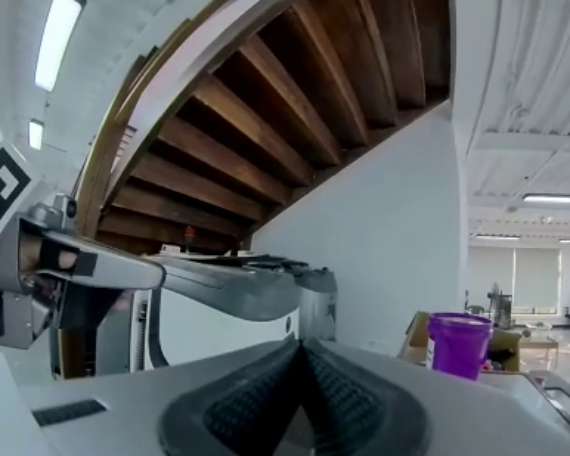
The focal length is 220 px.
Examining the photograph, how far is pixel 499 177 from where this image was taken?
227.2 cm

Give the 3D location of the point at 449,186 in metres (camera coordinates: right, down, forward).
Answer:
(1.179, -0.304, 1.344)

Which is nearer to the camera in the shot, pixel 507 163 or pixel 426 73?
pixel 426 73

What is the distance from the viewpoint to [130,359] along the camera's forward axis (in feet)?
1.775

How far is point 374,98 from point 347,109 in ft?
0.767

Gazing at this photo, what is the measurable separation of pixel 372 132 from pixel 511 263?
16.498 feet

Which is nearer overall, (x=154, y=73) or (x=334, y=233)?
(x=154, y=73)

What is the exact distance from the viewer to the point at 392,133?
1.551 m

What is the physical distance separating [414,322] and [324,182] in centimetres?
125.7

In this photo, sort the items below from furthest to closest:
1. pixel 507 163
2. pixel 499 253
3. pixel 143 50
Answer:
pixel 499 253, pixel 507 163, pixel 143 50

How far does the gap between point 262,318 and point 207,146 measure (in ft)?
3.441

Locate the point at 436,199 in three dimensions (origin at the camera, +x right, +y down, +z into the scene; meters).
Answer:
(1.076, -0.205, 1.377)

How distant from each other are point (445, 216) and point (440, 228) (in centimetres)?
9.3

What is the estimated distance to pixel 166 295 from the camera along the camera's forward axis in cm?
54.7

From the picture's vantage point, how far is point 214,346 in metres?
0.505

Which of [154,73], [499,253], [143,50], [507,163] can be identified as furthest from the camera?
[499,253]

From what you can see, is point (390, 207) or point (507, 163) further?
point (507, 163)

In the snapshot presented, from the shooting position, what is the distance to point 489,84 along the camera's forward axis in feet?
3.112

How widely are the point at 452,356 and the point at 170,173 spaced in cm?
154.6

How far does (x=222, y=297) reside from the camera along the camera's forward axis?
539 mm

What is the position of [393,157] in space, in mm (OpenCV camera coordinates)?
(828, -553, 1554)

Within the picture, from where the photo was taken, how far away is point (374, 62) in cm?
102.8

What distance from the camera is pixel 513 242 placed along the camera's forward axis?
130.66 inches
